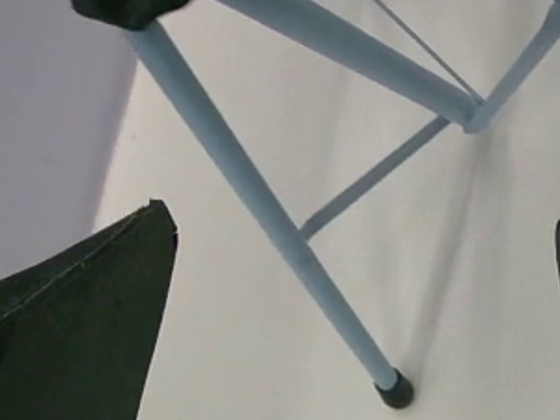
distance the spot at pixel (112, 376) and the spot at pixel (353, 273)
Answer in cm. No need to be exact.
39
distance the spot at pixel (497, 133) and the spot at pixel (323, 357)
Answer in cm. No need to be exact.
19
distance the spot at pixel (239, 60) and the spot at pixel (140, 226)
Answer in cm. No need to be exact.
49
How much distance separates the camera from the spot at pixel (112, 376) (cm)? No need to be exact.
13
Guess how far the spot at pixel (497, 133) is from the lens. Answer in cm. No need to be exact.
44
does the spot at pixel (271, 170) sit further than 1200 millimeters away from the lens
No.
